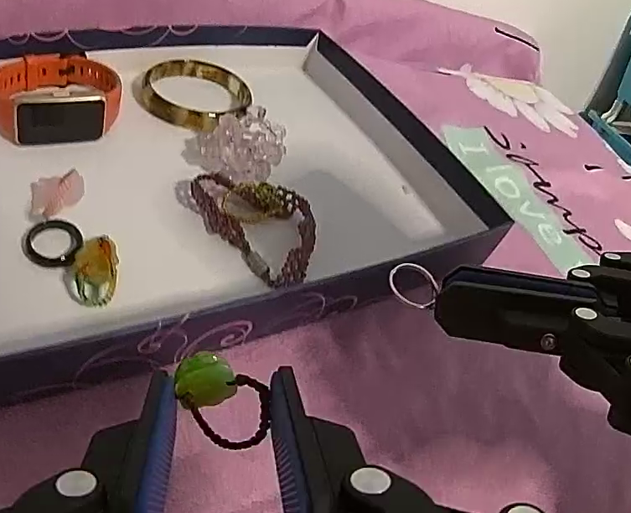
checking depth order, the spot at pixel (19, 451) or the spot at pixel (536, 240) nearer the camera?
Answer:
Of the two, the spot at pixel (19, 451) and the spot at pixel (536, 240), the one nearest the camera is the spot at pixel (19, 451).
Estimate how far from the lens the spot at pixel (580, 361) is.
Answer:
The camera is separated from the spot at pixel (580, 361) by 0.133 metres.
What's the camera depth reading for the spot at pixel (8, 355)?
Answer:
The range from the camera to the spot at pixel (8, 355) is 0.114 metres.
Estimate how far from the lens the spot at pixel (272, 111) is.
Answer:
The spot at pixel (272, 111) has a depth from the camera of 0.290 metres.
